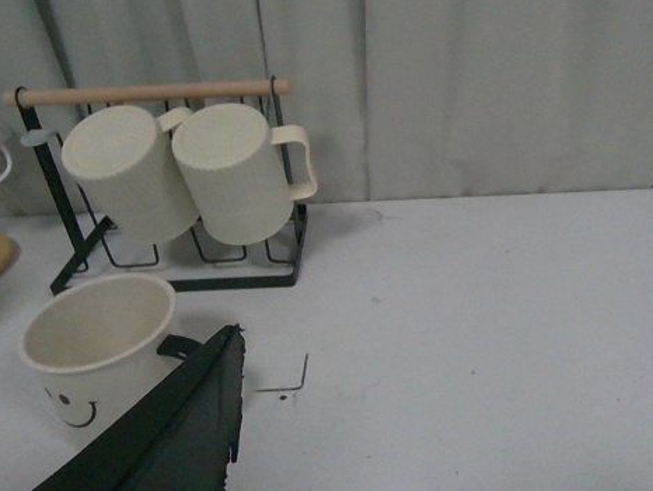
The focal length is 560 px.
gripper tip distance to the cup at (95, 344) (metres)	0.378
